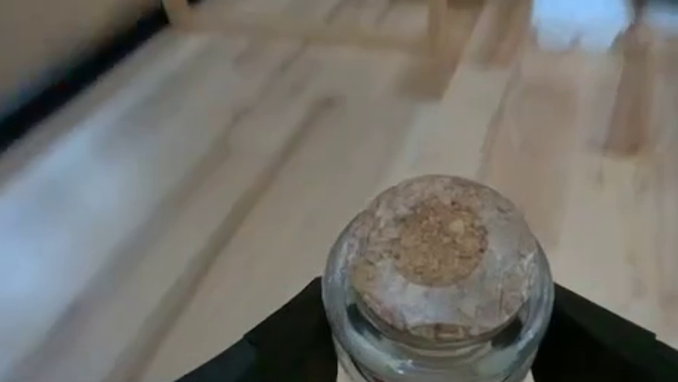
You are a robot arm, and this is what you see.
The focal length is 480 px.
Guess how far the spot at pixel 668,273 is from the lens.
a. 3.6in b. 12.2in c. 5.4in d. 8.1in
d.
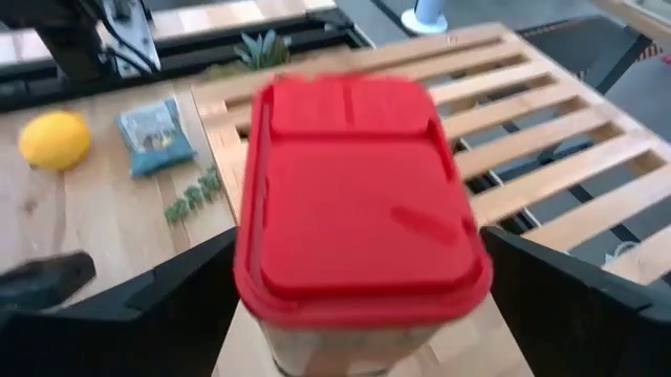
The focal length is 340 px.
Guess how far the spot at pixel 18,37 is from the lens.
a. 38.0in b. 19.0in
b.
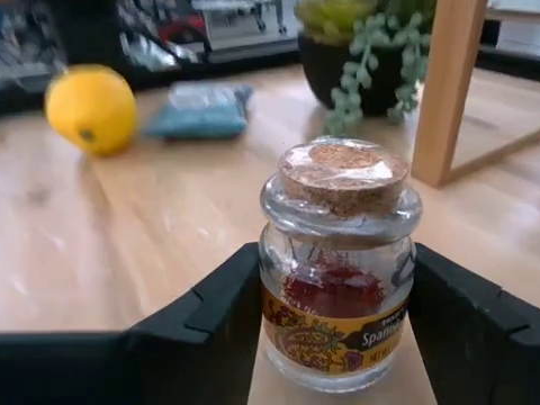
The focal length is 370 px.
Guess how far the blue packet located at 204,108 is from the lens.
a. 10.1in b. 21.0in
a.
